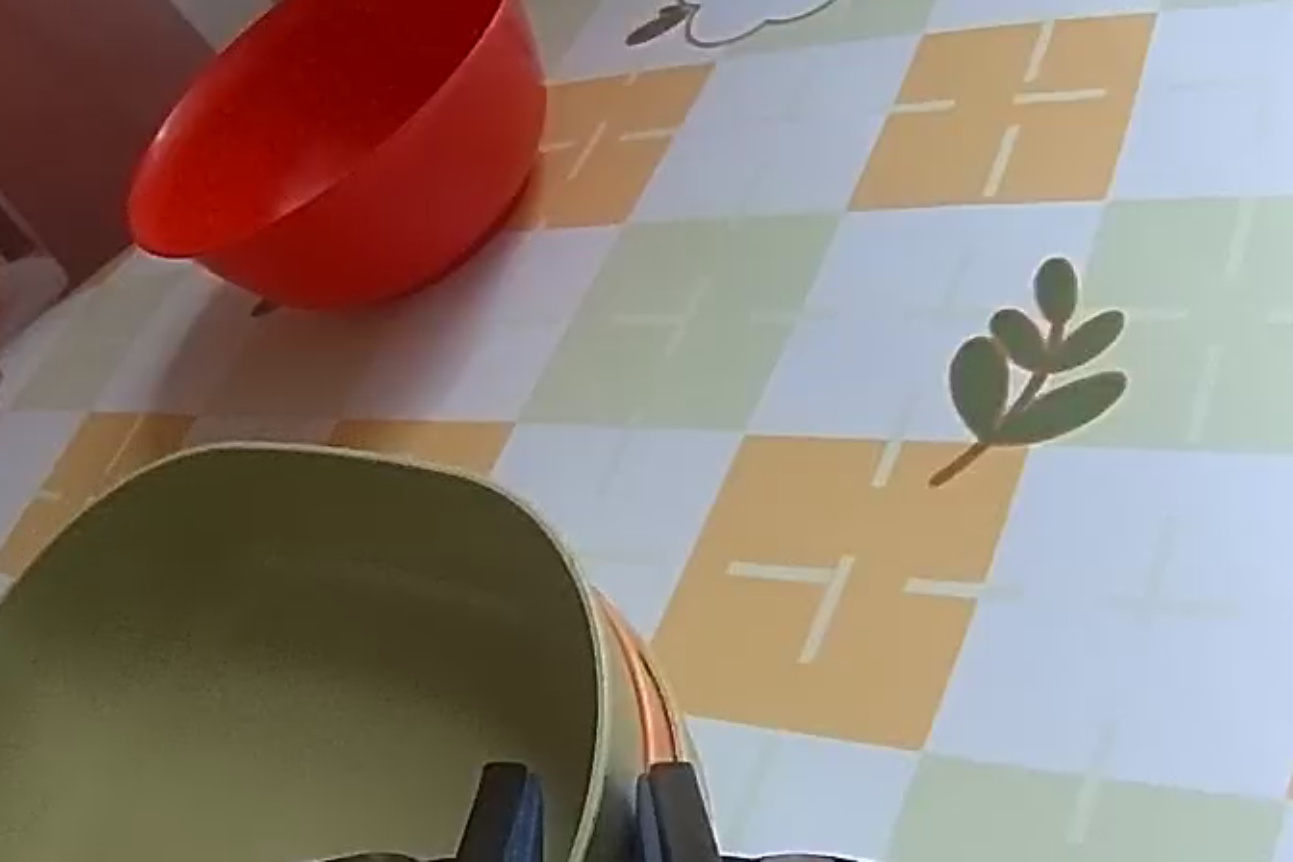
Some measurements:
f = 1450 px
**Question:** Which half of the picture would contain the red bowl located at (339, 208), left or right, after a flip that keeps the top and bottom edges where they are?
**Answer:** Right.

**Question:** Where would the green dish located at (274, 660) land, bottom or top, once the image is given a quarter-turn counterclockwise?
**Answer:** Bottom.

